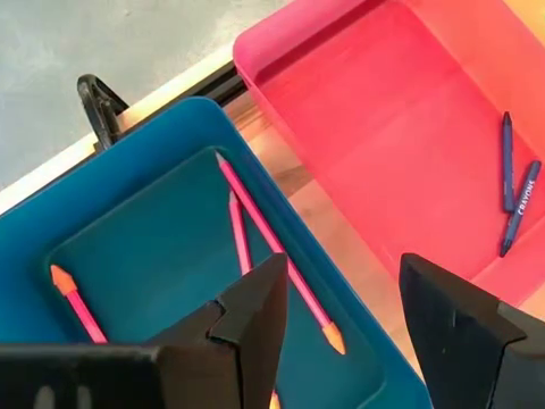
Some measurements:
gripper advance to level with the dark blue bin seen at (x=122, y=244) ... 0.16 meters
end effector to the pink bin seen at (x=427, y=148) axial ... 0.21 meters
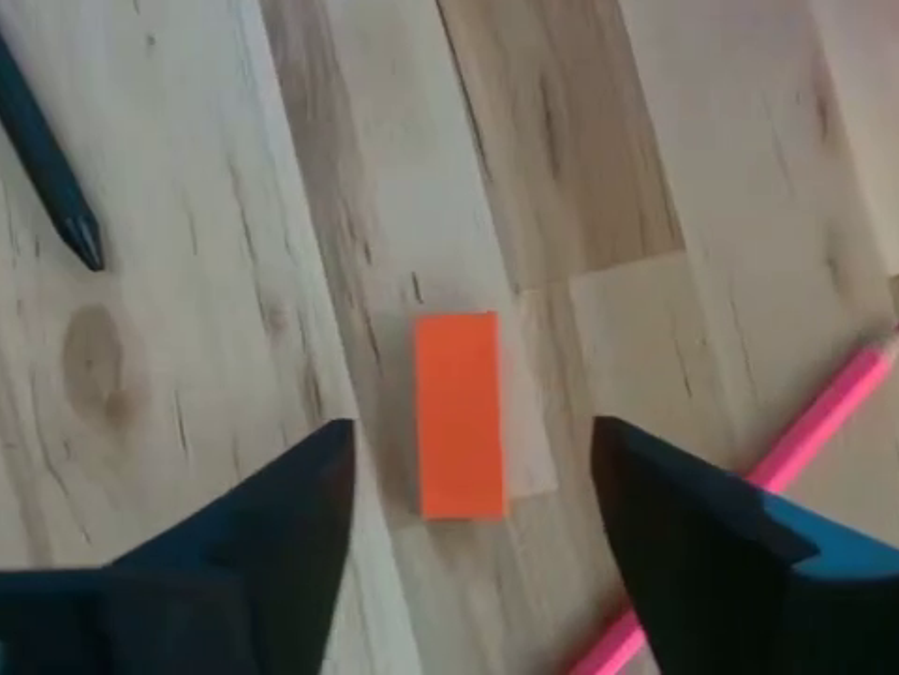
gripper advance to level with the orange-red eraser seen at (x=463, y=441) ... 0.04 meters
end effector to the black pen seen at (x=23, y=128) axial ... 0.07 meters
